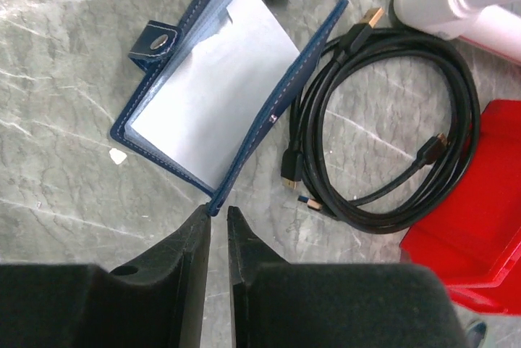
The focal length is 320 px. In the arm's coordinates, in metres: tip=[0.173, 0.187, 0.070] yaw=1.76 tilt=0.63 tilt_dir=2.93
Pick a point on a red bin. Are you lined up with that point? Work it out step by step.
Red bin: at (470, 239)
Where the gripper would land if lowered straight down: (200, 180)
Offset right in the image ≈ 0.192 m
Offset up in the image ≈ -0.053 m
Image right, in the arm's axes = (cos(yaw), sin(yaw)) = (cos(1.76), sin(1.76)) = (-0.188, 0.982)
Image up, in the arm's axes = (-sin(yaw), cos(yaw)) = (-0.982, -0.188)
Move = offset right × image right + offset up × image up = 0.192 × (-0.188, 0.982) + (-0.053) × (-0.982, -0.188) = (0.016, 0.199) m
New position = tip + move = (0.173, 0.187) + (0.016, 0.199) = (0.189, 0.386) m
Length of the move = √(0.016² + 0.199²) = 0.200 m
Lined up (within 0.02 m)? 0.200 ≥ 0.02, so no
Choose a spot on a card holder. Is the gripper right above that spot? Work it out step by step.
Card holder: at (166, 43)
Where the gripper would land if lowered straight down: (200, 180)
Offset right in the image ≈ -0.016 m
Offset up in the image ≈ 0.077 m
Image right, in the arm's axes = (cos(yaw), sin(yaw)) = (cos(1.76), sin(1.76)) = (-0.188, 0.982)
Image up, in the arm's axes = (-sin(yaw), cos(yaw)) = (-0.982, -0.188)
Move = offset right × image right + offset up × image up = -0.016 × (-0.188, 0.982) + 0.077 × (-0.982, -0.188) = (-0.073, -0.030) m
New position = tip + move = (0.173, 0.187) + (-0.073, -0.030) = (0.100, 0.157) m
Length of the move = √((-0.073)² + (-0.030)²) = 0.079 m
Lined up (within 0.02 m)? 0.079 ≥ 0.02, so no
